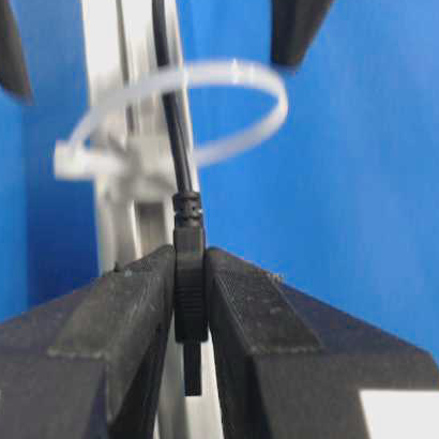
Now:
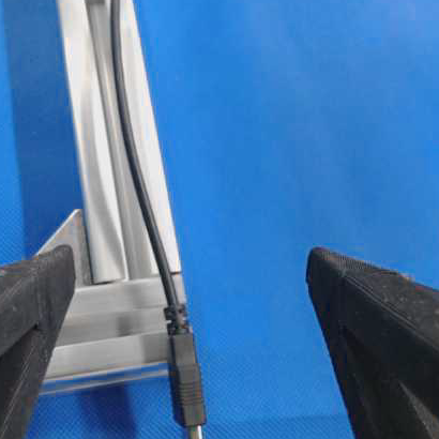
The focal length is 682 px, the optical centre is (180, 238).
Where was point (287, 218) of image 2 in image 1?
out of view
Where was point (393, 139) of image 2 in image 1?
out of view
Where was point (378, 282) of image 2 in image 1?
on the gripper
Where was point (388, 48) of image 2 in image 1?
out of view
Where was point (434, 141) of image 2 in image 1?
out of view
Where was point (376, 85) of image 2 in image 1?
out of view
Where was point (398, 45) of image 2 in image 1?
out of view
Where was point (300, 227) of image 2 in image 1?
out of view
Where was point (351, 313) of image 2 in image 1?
on the gripper
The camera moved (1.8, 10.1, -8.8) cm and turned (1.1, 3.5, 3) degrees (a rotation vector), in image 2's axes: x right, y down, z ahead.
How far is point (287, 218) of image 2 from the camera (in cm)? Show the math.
In image 1: out of view, so can't triangulate
Estimated depth: about 27.4 cm
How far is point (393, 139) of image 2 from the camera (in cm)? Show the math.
In image 1: out of view, so can't triangulate
Estimated depth: about 29.4 cm
